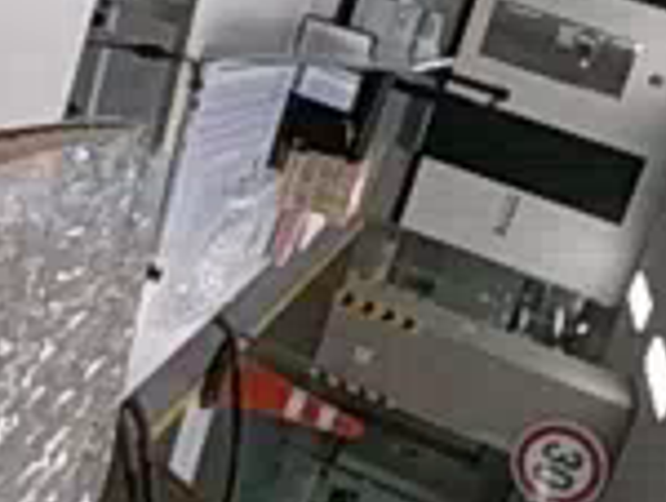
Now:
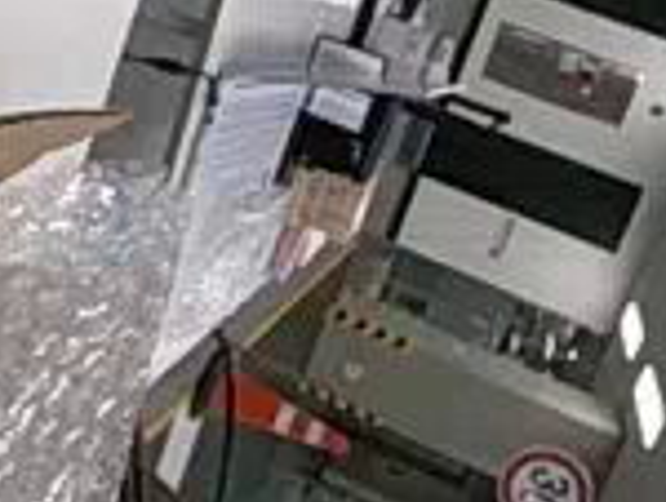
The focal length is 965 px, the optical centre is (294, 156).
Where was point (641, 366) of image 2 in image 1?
[650, 337]
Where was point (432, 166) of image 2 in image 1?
[434, 147]
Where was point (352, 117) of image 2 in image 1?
[343, 97]
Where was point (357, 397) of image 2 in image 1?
[368, 380]
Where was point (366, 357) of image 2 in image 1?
[375, 340]
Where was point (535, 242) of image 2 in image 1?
[539, 217]
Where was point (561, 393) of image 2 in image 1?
[572, 367]
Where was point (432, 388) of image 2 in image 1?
[443, 368]
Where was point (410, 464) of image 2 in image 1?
[425, 444]
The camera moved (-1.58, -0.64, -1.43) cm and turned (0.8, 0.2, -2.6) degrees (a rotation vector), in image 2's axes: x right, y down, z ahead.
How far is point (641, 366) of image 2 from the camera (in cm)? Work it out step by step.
Match in image 1: (650, 337)
Lens distortion: small
Corrected for the turn = (650, 337) rotated by (-0.8, -0.2, 2.6) degrees = (638, 367)
Shift in x = 638 - 641 = -3 px, too small to triangulate
Depth ≈ 818.3 cm
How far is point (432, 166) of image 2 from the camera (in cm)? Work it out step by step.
Match in image 1: (434, 147)
Lens distortion: small
Corrected for the turn = (434, 147) rotated by (-0.8, -0.2, 2.6) degrees = (431, 167)
Shift in x = 431 - 432 = -1 px, too small to triangulate
Depth ≈ 1030.4 cm
